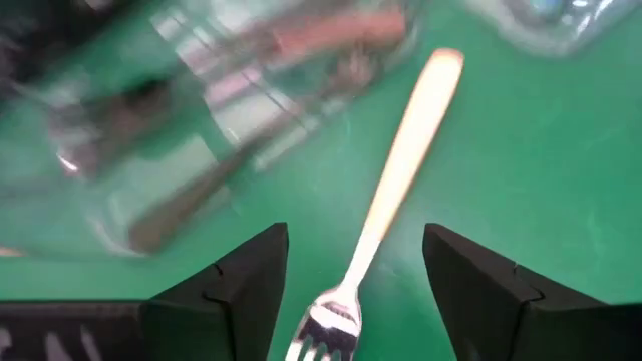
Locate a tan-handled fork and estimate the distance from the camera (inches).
(395, 191), 6 inches
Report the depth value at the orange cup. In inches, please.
Not in this picture.
